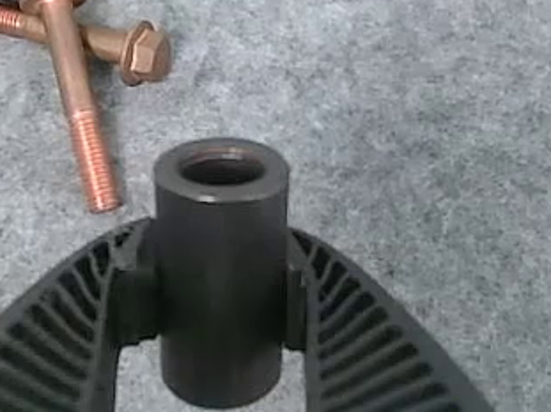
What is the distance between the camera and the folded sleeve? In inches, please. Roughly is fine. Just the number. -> No folded sleeve in view
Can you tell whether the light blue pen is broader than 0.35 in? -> No light blue pen in view
